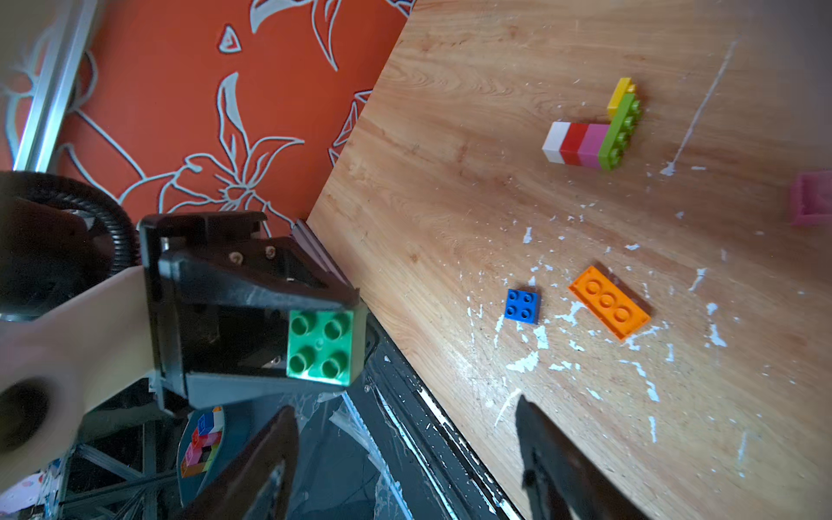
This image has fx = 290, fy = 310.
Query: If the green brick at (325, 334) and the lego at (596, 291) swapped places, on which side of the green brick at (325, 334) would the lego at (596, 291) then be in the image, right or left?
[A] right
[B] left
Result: B
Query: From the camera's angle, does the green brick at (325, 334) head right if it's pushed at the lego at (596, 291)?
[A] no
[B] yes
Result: B
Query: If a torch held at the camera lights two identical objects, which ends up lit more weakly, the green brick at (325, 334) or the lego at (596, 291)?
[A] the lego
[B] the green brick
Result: A
